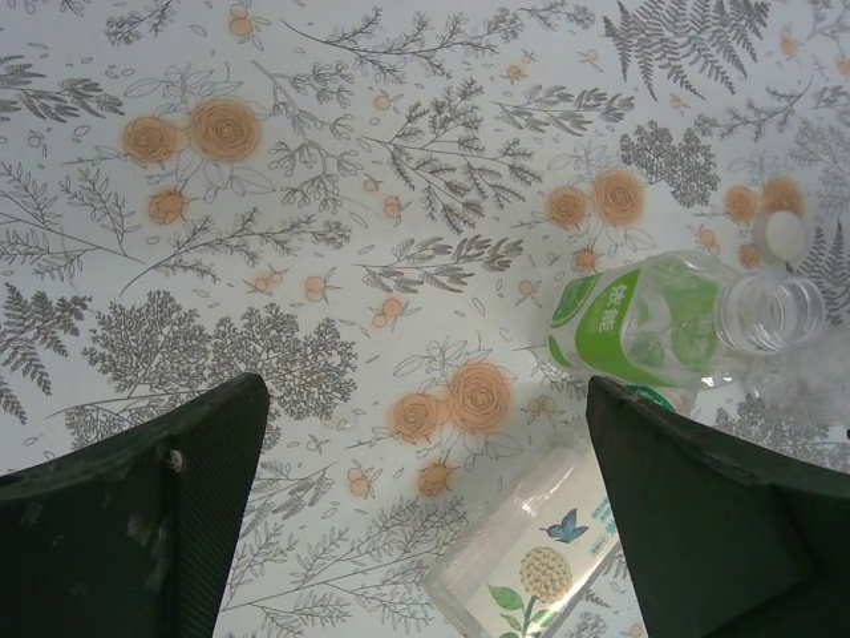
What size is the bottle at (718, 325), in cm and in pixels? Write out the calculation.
Physical size ≈ 13.3 cm
Edges: (558, 305), (814, 337)
Size in the image = √((814 − 558)² + (337 − 305)²) = 258 px
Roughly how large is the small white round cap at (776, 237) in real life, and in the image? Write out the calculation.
Physical size ≈ 4.2 cm
Edges: (754, 240), (807, 233)
Size in the image = √((807 − 754)² + (240 − 233)²) = 53 px
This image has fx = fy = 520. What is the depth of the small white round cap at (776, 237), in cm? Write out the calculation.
Distance from the camera = focal length × physical size / size in the image = 520 × 4.2 / 53 = 41.2 cm
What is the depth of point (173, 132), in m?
0.296
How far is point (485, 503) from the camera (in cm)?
32.2
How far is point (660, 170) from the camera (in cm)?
37.4
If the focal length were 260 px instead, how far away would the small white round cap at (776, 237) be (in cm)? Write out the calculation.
Distance from the camera = focal length × physical size / size in the image = 260 × 4.2 / 53 = 20.6 cm
